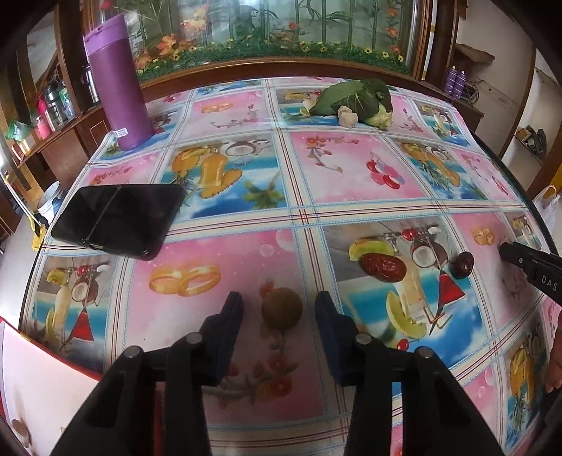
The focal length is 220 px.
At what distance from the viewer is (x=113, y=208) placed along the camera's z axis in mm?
161

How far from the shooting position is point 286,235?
0.510ft

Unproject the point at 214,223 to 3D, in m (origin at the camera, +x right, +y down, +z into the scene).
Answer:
(-0.049, -0.015, 0.163)

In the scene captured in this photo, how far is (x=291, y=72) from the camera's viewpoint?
818mm

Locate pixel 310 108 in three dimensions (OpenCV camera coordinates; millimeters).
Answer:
(52, -211, 292)

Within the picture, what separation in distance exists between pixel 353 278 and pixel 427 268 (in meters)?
0.07

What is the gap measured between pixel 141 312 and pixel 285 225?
123 mm

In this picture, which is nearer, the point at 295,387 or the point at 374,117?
the point at 295,387

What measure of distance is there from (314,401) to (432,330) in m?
0.09

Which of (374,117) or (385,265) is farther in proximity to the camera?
(374,117)

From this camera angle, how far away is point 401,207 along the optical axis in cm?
17.2

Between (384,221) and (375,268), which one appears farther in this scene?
(384,221)

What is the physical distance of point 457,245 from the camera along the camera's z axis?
0.15 m

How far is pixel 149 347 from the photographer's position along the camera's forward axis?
4.29 inches

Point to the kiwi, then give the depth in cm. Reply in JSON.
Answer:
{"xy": [282, 308], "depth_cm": 12.6}

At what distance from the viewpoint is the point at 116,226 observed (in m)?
0.15

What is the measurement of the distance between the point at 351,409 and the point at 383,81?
4.460 feet

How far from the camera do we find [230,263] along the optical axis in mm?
143
